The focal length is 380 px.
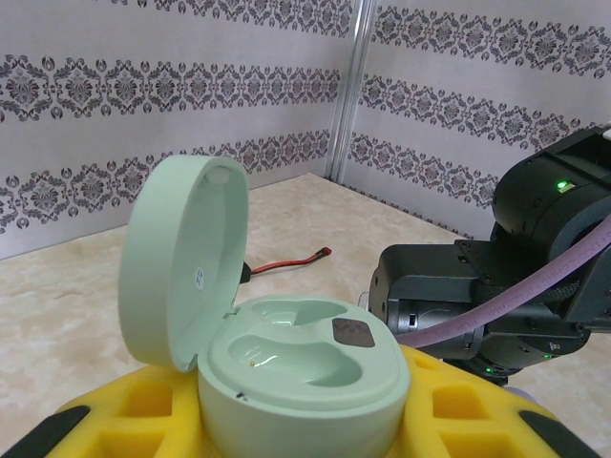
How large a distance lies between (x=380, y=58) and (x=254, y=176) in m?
0.38

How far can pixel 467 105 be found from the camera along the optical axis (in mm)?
726

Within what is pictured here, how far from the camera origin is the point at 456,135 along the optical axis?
0.76m

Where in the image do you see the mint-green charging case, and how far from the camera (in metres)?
[305, 366], 0.071 metres

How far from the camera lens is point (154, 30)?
1.648 ft

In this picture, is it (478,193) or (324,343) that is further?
(478,193)

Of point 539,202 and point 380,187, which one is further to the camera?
point 380,187

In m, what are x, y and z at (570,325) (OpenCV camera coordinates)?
(0.159, 0.055, 0.217)

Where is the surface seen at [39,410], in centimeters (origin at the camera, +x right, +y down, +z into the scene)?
(-21.5, 14.8, 30.7)

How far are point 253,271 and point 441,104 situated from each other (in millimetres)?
531

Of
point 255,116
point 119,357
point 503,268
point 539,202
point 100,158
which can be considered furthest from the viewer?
point 255,116

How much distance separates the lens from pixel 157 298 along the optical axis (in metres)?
0.06

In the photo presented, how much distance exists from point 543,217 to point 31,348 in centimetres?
43.7

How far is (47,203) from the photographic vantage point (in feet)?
1.59

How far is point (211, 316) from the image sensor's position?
0.273 feet

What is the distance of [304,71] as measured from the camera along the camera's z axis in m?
0.75

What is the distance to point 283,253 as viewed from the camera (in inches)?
22.67
